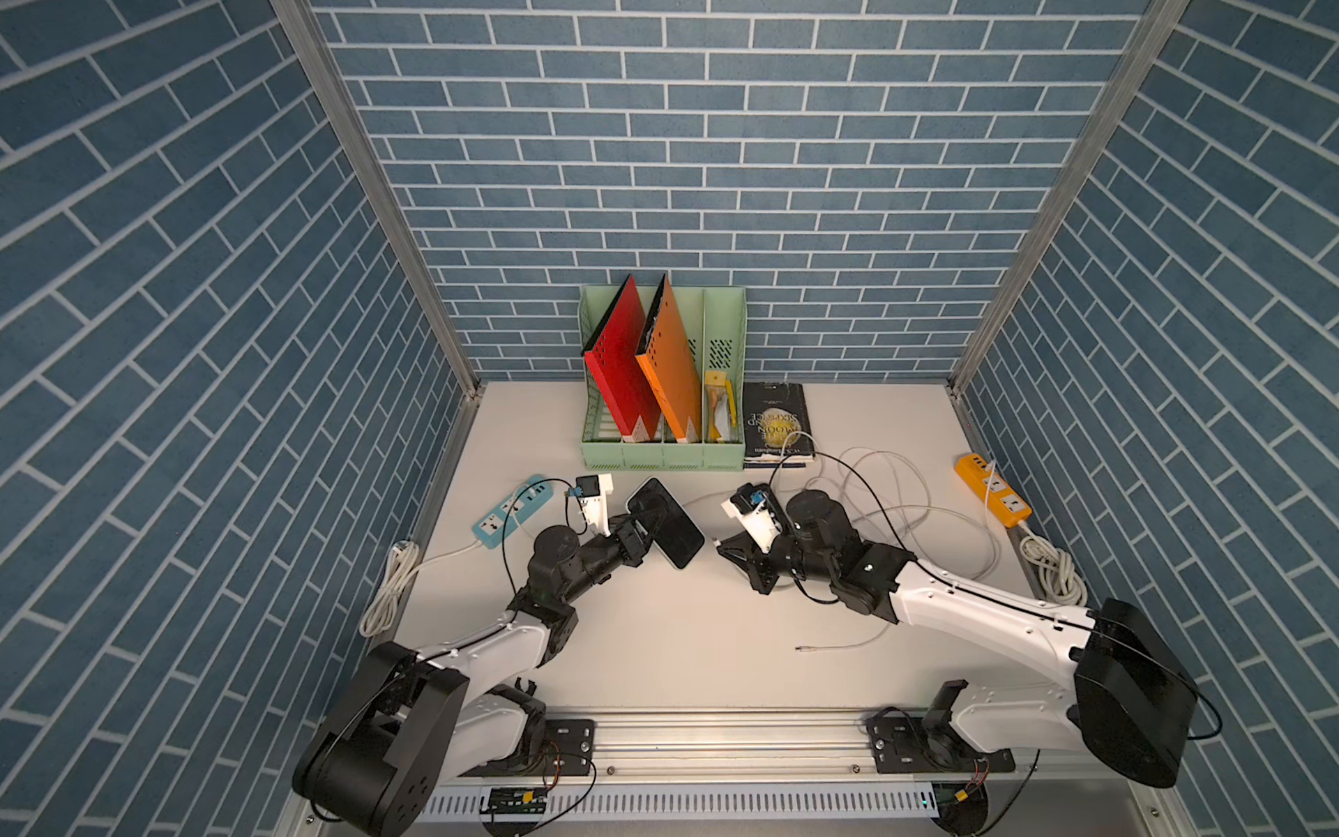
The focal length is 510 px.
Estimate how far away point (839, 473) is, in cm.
107.7
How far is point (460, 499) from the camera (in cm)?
102.9
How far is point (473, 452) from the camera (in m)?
1.114
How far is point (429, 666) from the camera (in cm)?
46.9
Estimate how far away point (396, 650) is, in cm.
46.6
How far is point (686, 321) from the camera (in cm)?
109.5
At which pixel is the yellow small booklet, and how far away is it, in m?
(722, 400), 1.148 m
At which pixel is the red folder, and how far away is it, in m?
(610, 352), 0.885 m
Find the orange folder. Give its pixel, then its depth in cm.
(663, 354), 89.2 cm
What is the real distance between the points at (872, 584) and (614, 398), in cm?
54.3
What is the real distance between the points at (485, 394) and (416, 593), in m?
0.488
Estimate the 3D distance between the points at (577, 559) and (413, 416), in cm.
58.8
